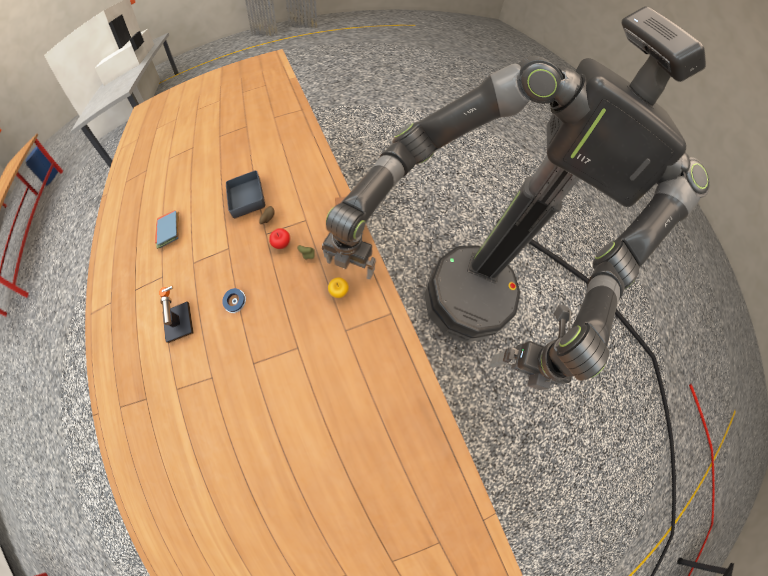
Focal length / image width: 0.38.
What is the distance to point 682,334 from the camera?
175.9cm

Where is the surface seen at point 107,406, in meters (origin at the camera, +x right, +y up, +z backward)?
(-0.888, -0.381, -0.568)

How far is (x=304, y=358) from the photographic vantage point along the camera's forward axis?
27.59 inches

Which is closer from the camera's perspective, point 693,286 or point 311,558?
point 311,558

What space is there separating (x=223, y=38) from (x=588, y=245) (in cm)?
672.1

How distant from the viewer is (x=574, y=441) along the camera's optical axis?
141.3 cm

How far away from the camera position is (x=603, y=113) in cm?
39.3

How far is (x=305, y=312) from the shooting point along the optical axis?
29.41 inches

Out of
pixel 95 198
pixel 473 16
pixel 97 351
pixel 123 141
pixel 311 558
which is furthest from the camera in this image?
pixel 473 16

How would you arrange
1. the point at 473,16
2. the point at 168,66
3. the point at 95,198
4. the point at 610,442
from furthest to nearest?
the point at 473,16 > the point at 168,66 > the point at 95,198 > the point at 610,442

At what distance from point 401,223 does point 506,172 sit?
3.740ft

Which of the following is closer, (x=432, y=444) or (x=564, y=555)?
(x=432, y=444)

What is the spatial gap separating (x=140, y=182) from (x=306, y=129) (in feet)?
2.605

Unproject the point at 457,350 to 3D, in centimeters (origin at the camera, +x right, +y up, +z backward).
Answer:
(42.6, -36.2, -161.4)

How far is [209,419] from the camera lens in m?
0.613

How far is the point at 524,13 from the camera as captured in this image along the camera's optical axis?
13.438 ft

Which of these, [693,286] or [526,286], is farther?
[693,286]

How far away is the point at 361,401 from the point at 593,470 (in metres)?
1.888

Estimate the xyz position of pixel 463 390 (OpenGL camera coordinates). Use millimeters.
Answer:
(450, -580, -1526)

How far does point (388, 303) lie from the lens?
77.3 centimetres

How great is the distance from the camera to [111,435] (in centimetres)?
53.5

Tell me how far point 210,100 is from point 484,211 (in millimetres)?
1955

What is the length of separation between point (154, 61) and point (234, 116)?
5.613m
